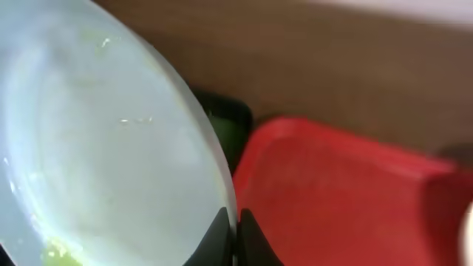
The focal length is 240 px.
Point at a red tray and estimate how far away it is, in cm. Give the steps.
Pixel: (355, 202)
Edge pixels: (235, 175), (458, 241)
Span in pixels = √((458 − 235)² + (241 − 175)²) = 233 px
Real span ≈ 21.6 cm
Depth = focal length × real span / span in pixels = 240 × 21.6 / 233 = 22.2 cm
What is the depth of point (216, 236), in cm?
6.9
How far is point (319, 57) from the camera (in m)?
0.341
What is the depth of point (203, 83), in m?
0.334
